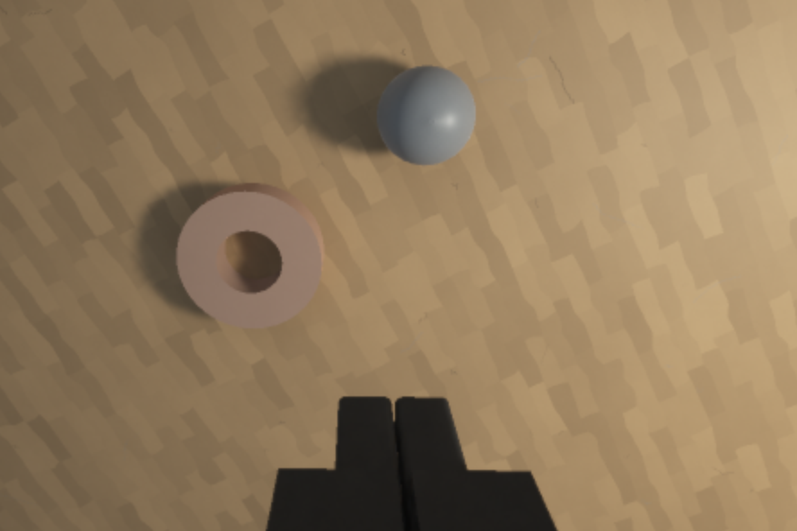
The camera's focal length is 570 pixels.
[request] How far forward, along the gripper's axis, is the spot at pixel (x=650, y=205) from the tips of the jaws (meters)?
[reply] 0.149 meters
[request] Measure the sideways offset of the roll of tape located at (x=234, y=287) from the jaws. Measure in meters.
[reply] 0.069 meters to the left
[request] distance gripper fingertips→the ball located at (x=426, y=115) (meters)?
[reply] 0.129 meters
[request] Report the distance the roll of tape located at (x=234, y=287) lies ahead of the fingertips along the gripper's heading. Measure in meters.
[reply] 0.133 meters
[request] left or right of the jaws: the spot at pixel (x=650, y=205)
[reply] Right
